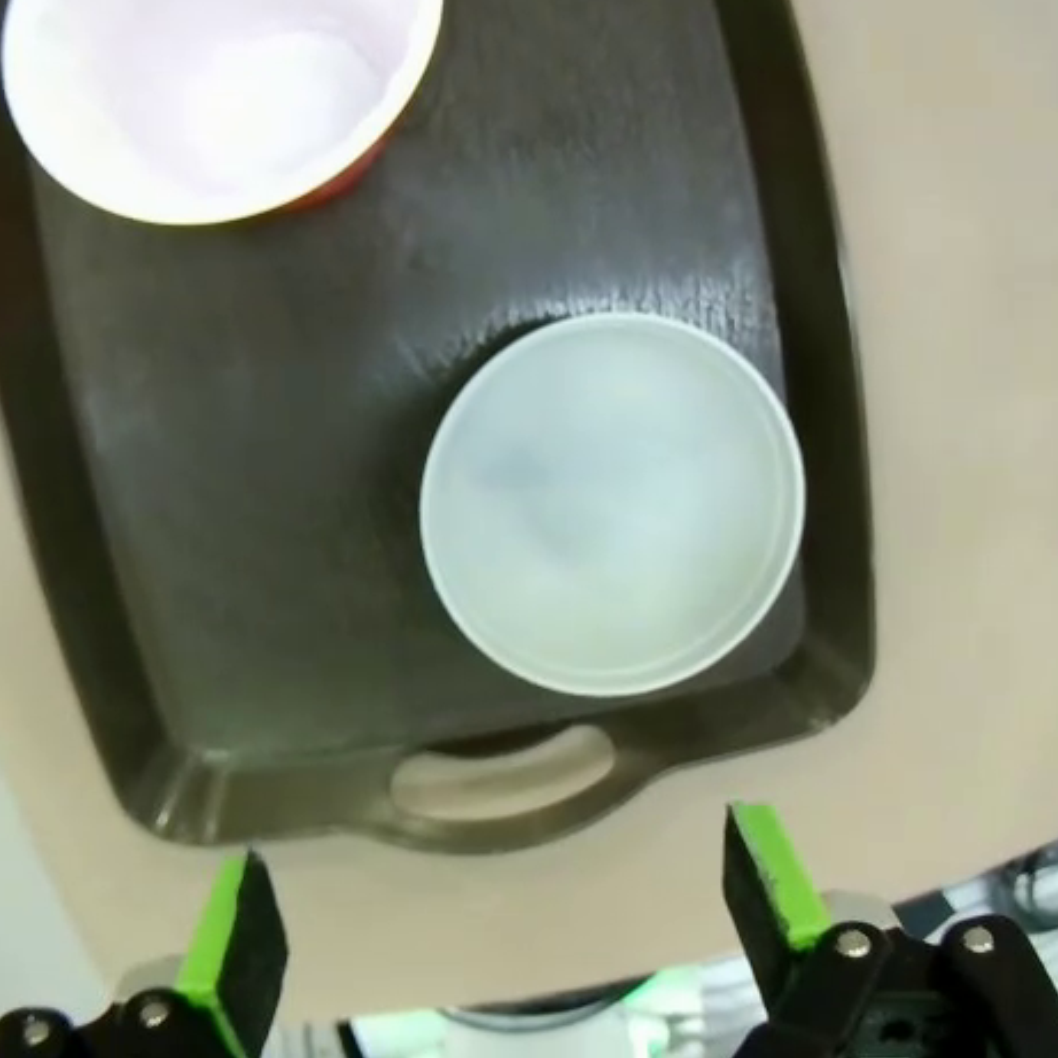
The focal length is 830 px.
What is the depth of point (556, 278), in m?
0.265
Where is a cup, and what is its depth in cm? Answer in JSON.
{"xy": [221, 74], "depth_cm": 22.9}
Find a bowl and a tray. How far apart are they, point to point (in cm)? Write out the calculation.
Bowl: pixel (613, 499), depth ≈ 26.7 cm
Tray: pixel (235, 467), depth ≈ 27.4 cm
Offset in the image plane ≈ 12.6 cm
Depth offset = 27.4 - 26.7 = 0.7 cm
Straight-line distance = sqrt(offset in the image plane^2 + depth offset^2) = sqrt(12.6^2 + 0.7^2) = 12.6 cm
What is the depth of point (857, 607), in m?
0.282
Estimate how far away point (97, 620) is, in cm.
27.3
